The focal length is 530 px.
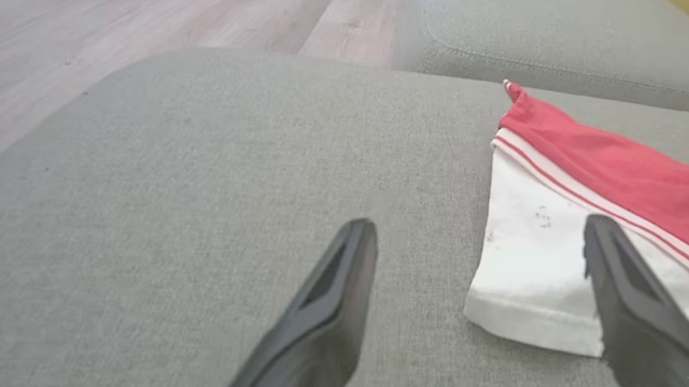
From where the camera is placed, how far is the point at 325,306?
0.090 meters

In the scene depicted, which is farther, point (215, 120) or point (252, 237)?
point (215, 120)

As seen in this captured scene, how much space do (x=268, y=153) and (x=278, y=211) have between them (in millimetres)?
60

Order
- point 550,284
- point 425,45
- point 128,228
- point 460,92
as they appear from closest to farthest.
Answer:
1. point 550,284
2. point 128,228
3. point 460,92
4. point 425,45

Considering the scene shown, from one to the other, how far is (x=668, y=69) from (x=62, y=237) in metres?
0.704

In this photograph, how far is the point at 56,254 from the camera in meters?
0.287

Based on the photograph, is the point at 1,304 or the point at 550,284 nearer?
the point at 550,284

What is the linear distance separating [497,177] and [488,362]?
0.317ft

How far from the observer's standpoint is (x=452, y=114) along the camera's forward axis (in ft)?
1.329

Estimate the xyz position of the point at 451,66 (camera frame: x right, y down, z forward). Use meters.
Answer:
(0.135, -0.164, 0.667)

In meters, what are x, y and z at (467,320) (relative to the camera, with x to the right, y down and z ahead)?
(0.057, 0.060, 0.248)

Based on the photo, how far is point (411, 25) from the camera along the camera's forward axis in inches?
29.23

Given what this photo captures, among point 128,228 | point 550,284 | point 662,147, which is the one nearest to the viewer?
point 550,284

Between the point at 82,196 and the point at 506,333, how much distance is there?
23.6 centimetres

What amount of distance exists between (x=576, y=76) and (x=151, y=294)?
22.74 inches

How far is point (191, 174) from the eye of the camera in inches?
13.20

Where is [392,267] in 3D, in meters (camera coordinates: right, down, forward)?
(0.024, 0.037, 0.273)

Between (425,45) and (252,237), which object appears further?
(425,45)

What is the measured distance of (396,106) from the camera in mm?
410

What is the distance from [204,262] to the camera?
278 millimetres

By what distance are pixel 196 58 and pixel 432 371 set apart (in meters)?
0.362

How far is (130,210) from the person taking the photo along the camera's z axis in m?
0.311

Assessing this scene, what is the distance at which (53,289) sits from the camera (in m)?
0.269
